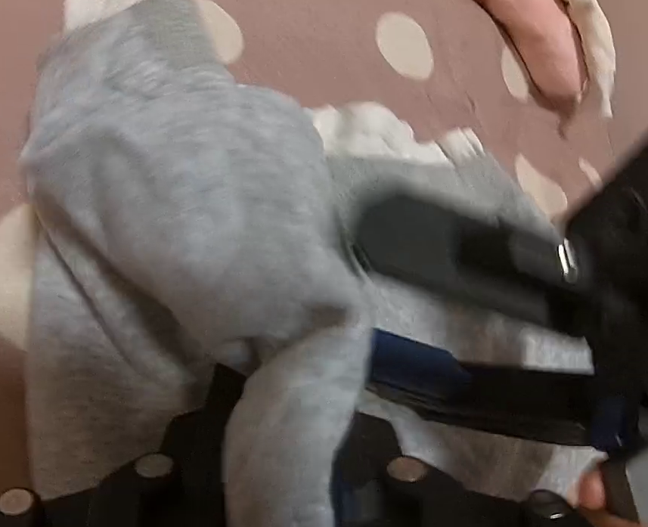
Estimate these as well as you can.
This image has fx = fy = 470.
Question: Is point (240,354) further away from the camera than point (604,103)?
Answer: No.

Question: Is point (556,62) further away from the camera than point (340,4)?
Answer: Yes.

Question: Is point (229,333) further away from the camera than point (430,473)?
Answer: Yes.

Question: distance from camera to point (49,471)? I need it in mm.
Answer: Around 113mm.

